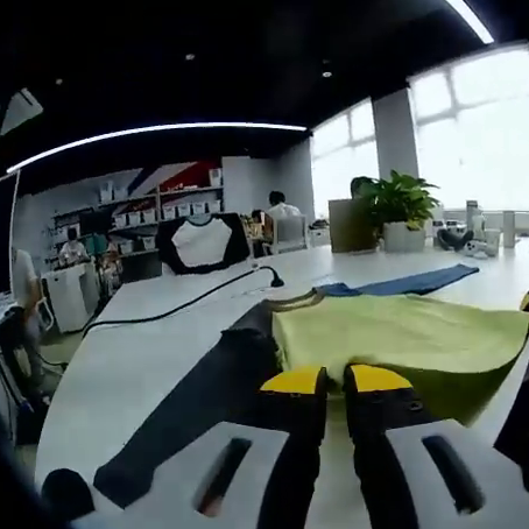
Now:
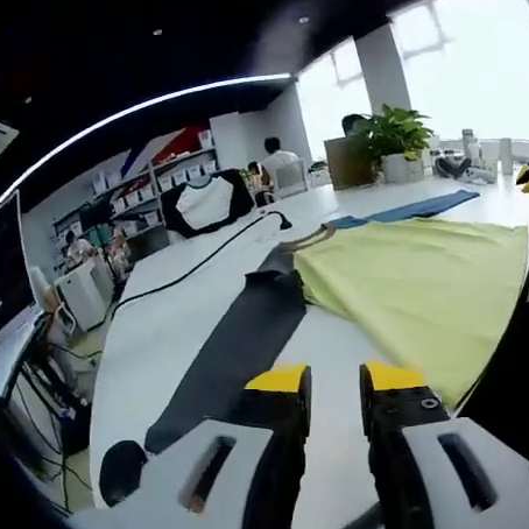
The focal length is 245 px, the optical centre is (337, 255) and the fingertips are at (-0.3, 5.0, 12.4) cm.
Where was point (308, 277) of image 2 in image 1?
[283, 343]
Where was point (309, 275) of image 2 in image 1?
[285, 341]
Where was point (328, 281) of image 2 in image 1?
[306, 354]
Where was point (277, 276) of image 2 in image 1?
[255, 336]
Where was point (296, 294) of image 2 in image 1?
[269, 358]
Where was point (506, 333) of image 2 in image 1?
[504, 425]
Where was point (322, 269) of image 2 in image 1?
[299, 338]
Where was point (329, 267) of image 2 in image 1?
[307, 336]
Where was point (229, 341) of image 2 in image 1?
[191, 398]
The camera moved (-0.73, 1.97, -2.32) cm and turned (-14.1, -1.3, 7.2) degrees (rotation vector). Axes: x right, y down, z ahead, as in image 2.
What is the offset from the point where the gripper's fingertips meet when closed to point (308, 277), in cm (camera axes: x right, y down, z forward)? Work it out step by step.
Match in image 1: (283, 343)
Lens distortion: too large to triangulate
Estimated depth ≈ 36.1 cm
Right of the camera = (x − centre x) × depth ÷ focal length = (308 − 337) × 36.1 ÷ 245 = -4.3 cm
Down from the camera = (y − centre y) × depth ÷ focal length = (277 − 255) × 36.1 ÷ 245 = 3.2 cm
Offset = (right, down, depth) − fingertips = (-4.3, 3.2, 36.1) − (-0.3, 5.0, 12.4) = (-4.0, -1.8, 23.7) cm
Is that point where the fingertips would close? no
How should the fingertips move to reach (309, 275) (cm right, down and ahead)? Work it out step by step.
Match in image 1: (285, 341)
Lens distortion: too large to triangulate
Estimated depth ≈ 36.7 cm
Right of the camera = (x − centre x) × depth ÷ focal length = (309 − 337) × 36.7 ÷ 245 = -4.2 cm
Down from the camera = (y − centre y) × depth ÷ focal length = (275 − 255) × 36.7 ÷ 245 = 3.0 cm
Offset = (right, down, depth) − fingertips = (-4.2, 3.0, 36.7) − (-0.3, 5.0, 12.4) = (-3.9, -2.0, 24.3) cm
Is that point where the fingertips would close? no
